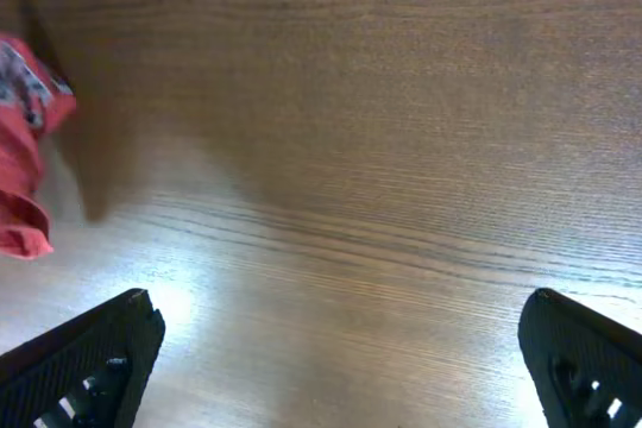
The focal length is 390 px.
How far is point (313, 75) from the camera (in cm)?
27.1
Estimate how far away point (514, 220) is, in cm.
25.6
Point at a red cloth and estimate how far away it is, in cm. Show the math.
Location: (18, 101)
Edge pixels: (19, 41), (19, 257)
Size in pixels = 257 - 41 = 216 px
True size ~ 16.8 cm
Depth = focal length * true size / size in pixels = 390 * 16.8 / 216 = 30.3 cm
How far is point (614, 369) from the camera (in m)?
0.070
